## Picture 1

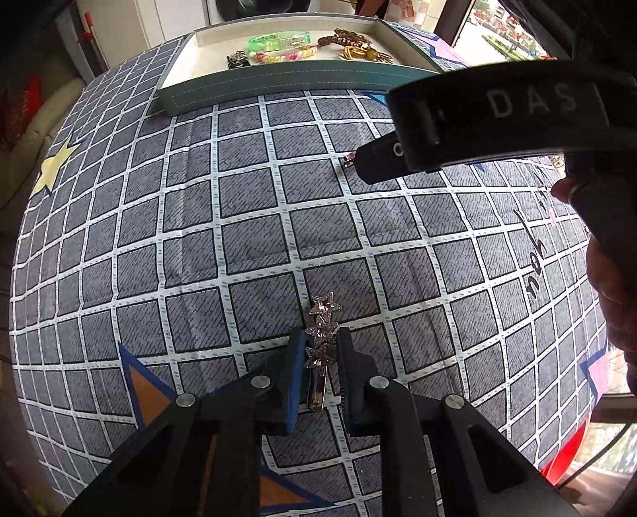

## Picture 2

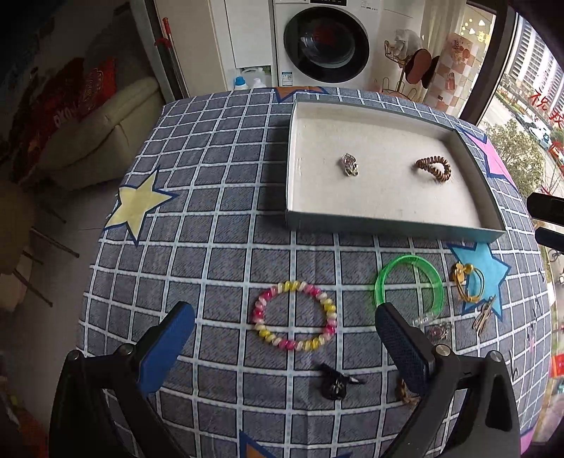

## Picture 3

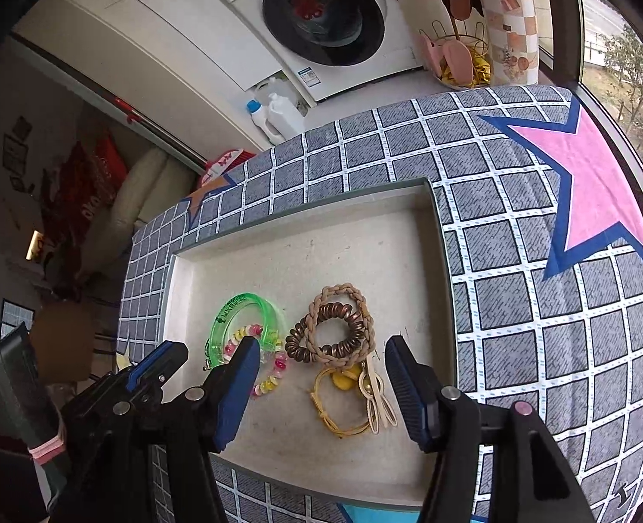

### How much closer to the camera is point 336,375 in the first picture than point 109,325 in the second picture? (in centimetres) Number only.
5.3

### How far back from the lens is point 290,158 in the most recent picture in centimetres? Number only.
28.2

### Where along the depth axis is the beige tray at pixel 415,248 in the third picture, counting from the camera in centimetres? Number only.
18.1

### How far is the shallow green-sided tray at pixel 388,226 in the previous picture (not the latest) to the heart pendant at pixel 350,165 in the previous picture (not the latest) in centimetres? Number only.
9.6

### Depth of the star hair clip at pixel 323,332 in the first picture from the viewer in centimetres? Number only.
12.7

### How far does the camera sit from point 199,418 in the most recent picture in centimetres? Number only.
6.4

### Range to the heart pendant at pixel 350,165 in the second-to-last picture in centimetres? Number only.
24.3

